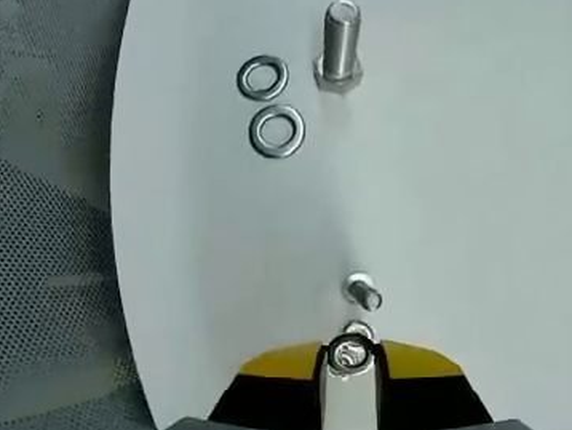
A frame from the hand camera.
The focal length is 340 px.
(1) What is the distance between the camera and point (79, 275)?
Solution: 0.228 metres
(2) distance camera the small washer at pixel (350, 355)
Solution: 0.132 metres
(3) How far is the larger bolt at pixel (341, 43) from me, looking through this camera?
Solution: 0.172 metres
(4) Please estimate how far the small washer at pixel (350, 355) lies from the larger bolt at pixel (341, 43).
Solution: 0.162 metres
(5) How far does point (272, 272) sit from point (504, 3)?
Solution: 0.307 metres
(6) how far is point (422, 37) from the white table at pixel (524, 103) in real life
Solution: 0.097 metres
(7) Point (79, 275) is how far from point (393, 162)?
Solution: 0.250 metres
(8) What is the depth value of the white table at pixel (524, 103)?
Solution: 0.203 metres
